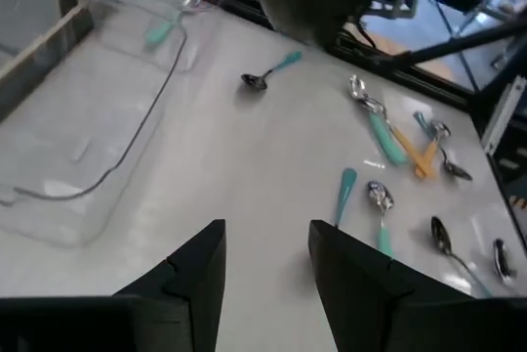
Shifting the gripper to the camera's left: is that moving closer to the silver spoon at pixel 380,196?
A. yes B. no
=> B
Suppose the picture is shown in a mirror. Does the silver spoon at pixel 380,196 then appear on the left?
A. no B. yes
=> B
